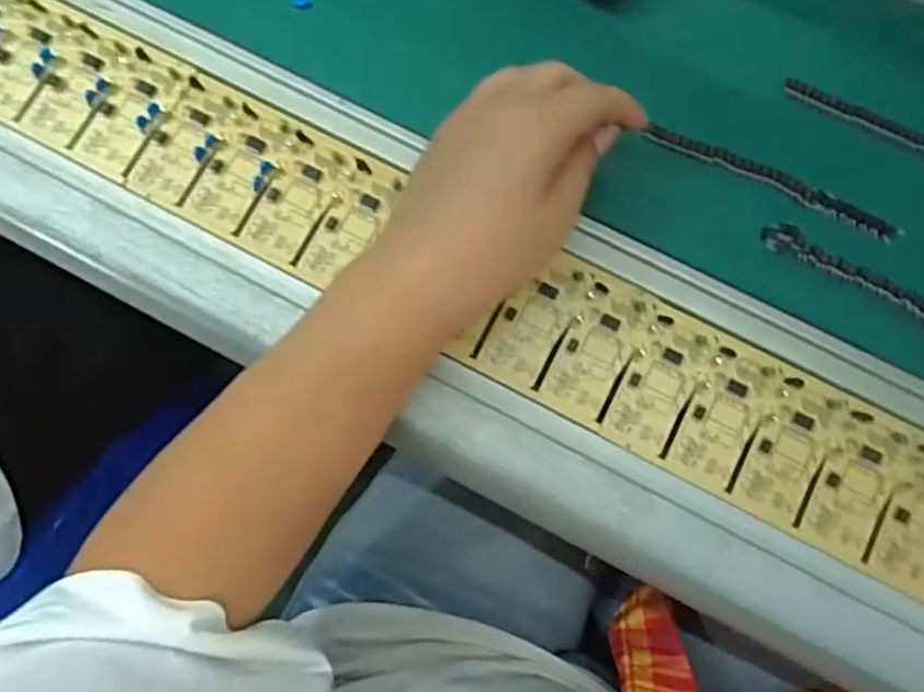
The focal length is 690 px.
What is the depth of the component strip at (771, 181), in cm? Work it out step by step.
Endpoints: (645, 127), (899, 233)
True span ~ 14.1 cm
Span in the image = sqrt((899 - 645)**2 + (233 - 127)**2) = 275 px
Depth = focal length * true span / span in the image = 690 * 14.1 / 275 = 35.4 cm
